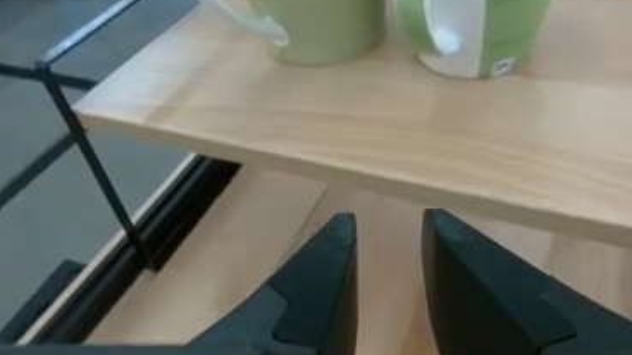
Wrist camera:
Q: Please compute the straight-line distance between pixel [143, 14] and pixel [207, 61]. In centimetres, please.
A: 265.6 cm
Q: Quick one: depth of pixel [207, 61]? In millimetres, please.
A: 336 mm
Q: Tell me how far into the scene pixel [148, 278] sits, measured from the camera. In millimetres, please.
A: 409 mm
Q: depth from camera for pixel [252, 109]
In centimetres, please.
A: 29.5 cm
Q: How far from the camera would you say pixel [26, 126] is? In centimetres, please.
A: 216.7 cm
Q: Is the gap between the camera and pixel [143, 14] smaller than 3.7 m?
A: yes
